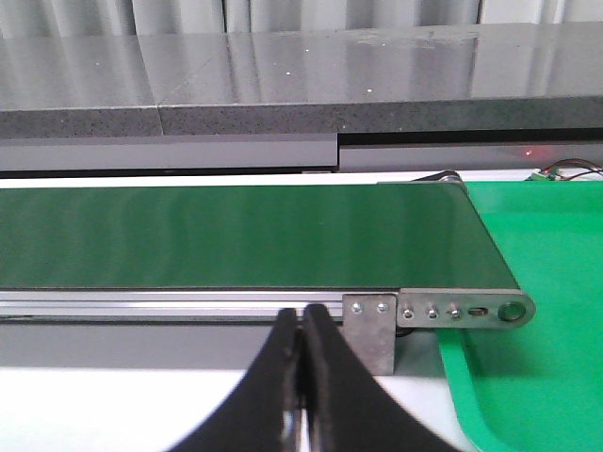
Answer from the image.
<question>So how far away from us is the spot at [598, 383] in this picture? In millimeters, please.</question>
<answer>Around 301 millimeters</answer>
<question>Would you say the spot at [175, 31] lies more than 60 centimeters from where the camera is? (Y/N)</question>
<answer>Y</answer>
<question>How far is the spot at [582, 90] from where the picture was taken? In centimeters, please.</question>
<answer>Around 55.7 centimeters</answer>
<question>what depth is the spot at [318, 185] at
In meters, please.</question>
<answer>Around 0.421 meters</answer>
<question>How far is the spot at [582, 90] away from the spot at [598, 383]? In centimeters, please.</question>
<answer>Around 39.1 centimeters</answer>
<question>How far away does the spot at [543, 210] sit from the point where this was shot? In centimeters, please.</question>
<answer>Around 48.8 centimeters</answer>
